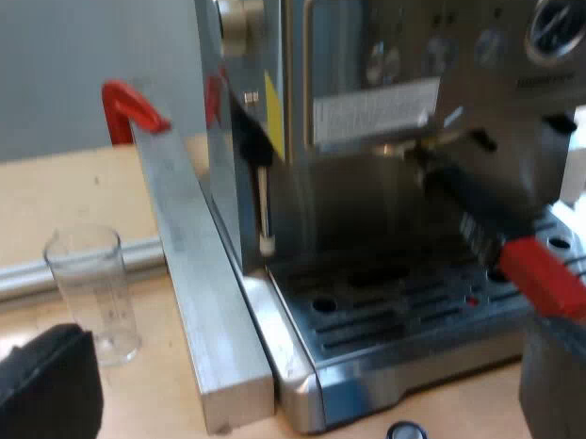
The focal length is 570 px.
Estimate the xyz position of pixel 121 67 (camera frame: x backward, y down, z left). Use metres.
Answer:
(-0.878, -0.229, 0.259)

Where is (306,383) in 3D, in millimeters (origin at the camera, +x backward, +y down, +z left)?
(-381, 110, -9)

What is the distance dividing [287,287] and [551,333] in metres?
0.352

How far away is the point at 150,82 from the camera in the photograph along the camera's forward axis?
762 millimetres

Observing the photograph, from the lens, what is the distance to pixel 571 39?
308mm

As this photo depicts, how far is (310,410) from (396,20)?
255 millimetres

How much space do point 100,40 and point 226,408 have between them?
2.114ft

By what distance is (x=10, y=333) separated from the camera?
488mm

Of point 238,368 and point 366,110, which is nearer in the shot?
point 366,110

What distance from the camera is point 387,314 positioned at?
0.427 meters

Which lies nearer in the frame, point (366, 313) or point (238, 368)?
point (238, 368)

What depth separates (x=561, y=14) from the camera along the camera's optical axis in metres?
0.297

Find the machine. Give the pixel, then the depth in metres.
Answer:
[387,182], 0.458 metres

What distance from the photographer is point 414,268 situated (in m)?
0.467

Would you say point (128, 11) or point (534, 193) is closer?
point (534, 193)

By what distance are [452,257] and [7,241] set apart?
0.436 m

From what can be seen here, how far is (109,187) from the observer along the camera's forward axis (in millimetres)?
659

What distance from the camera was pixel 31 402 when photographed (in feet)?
0.315
